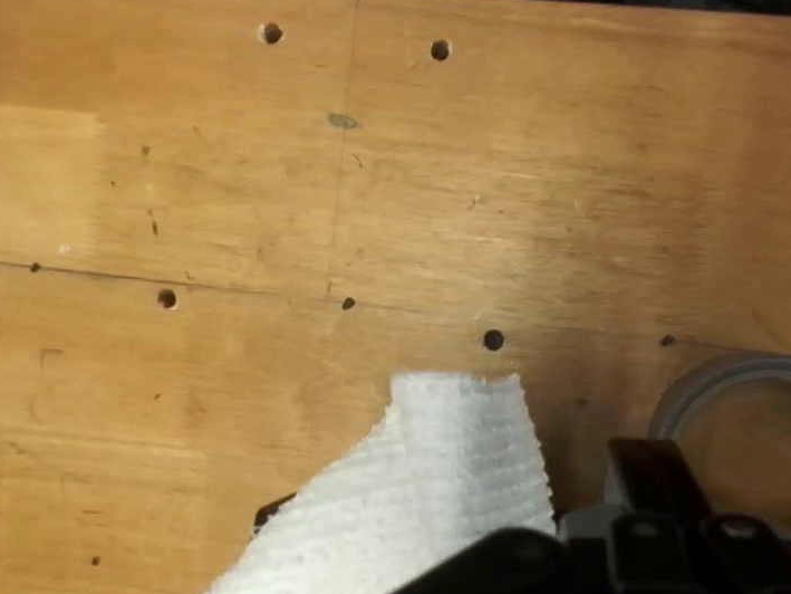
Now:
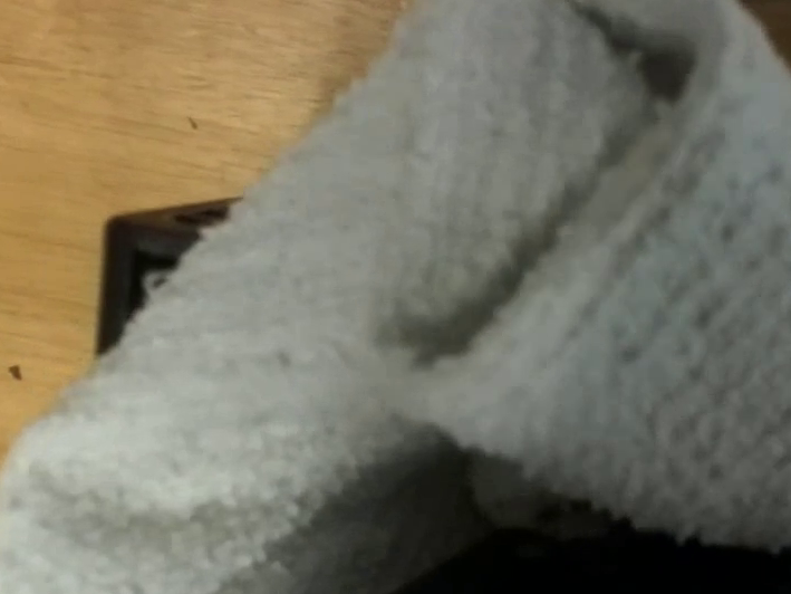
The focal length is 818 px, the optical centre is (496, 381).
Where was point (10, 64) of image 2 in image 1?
[275, 448]
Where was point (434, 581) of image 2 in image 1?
on the gripper
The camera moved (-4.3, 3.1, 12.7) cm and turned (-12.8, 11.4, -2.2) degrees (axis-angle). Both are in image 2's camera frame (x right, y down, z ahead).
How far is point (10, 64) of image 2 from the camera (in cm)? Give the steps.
In image 1: (275, 448)
Lens distortion: small
Corrected for the turn = (275, 448) rotated by (12.8, -11.4, 2.2) degrees = (86, 249)
Shift in y = 249 - 64 = 185 px
Pixels from centre = 249 - 381 = -132 px
Depth = (focal length · move down - pixels from centre · move ahead) / shift = (818 · 3.1 - (-132) · 12.7) / 185 = (2535.8 - (-1676.4)) / 185 = 4212.2 / 185 = 22.8 cm
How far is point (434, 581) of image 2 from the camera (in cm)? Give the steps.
In image 1: it moves with the camera, so can't triangulate
Estimated depth ≈ 11.2 cm
